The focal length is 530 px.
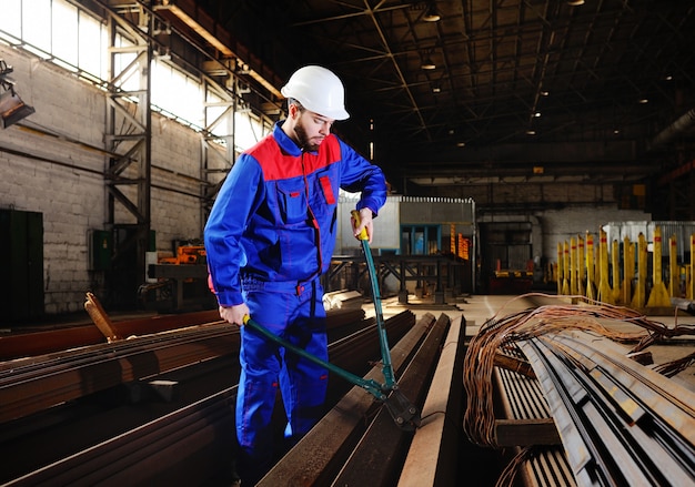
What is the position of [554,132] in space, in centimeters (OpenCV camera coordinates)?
(923, -495, 2355)

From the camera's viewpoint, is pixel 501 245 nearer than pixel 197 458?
No

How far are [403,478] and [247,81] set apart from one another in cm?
1193

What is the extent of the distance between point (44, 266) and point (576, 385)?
896cm

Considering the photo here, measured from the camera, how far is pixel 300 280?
7.25 ft

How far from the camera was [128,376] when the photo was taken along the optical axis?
2936 mm

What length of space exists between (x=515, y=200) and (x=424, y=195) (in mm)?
4112

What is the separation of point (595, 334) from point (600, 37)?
49.1 feet

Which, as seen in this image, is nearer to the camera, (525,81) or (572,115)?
(525,81)

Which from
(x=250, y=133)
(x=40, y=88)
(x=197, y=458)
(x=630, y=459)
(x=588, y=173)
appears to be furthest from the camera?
(x=588, y=173)

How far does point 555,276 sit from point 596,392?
19.9 meters

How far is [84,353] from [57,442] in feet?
2.21

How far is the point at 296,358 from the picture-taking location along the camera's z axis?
2.26 meters

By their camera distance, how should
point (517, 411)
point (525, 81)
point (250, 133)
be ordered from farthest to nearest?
point (525, 81), point (250, 133), point (517, 411)

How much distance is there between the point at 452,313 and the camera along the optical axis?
930cm

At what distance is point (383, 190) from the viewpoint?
8.45ft

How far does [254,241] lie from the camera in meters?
2.18

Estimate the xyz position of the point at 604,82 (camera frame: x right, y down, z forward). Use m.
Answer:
(9.22, -5.78, 18.97)

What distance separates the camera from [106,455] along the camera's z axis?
5.96 ft

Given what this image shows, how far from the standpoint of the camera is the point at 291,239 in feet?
7.15

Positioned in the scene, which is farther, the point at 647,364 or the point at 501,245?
the point at 501,245

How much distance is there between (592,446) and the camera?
5.17 feet

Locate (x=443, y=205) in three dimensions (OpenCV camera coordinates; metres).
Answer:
(3.11, -1.22, 17.14)
